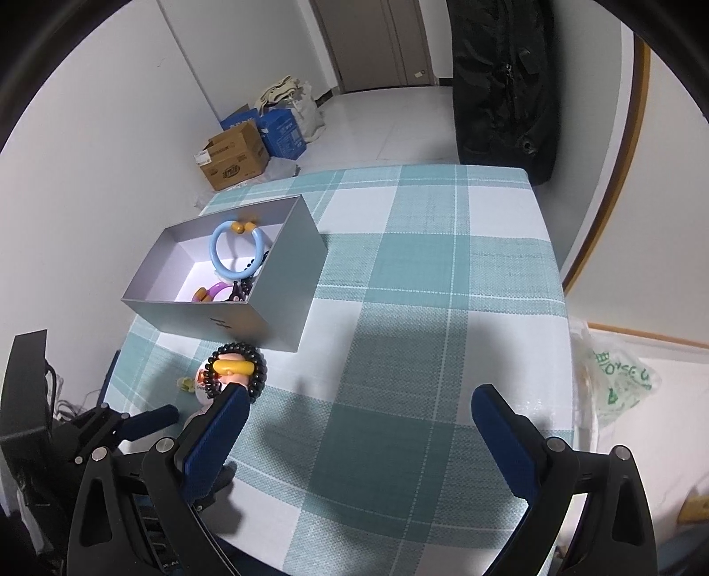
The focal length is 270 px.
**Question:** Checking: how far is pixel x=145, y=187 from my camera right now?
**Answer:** 75.3 centimeters.

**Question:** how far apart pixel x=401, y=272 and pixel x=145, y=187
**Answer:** 114.1 centimeters.

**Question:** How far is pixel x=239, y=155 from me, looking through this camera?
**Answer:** 91.9 centimeters.

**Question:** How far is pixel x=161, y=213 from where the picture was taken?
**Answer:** 86.1 centimeters.

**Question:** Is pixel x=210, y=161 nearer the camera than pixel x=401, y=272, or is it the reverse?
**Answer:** Pixel x=401, y=272.

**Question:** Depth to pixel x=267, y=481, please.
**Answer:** 13.9 centimeters.

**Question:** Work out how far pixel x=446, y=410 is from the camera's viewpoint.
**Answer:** 14.1 centimeters.

